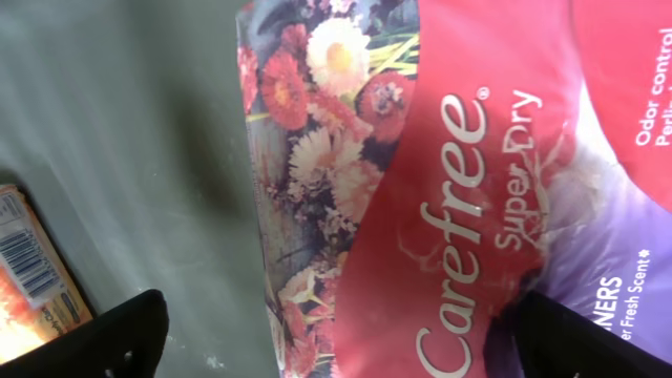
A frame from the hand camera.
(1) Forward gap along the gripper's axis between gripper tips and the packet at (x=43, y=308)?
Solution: ~1.3 in
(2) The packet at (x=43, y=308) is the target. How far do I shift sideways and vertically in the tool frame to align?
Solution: 4.7 in to the left, 1.3 in down
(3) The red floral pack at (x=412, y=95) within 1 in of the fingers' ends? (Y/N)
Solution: N
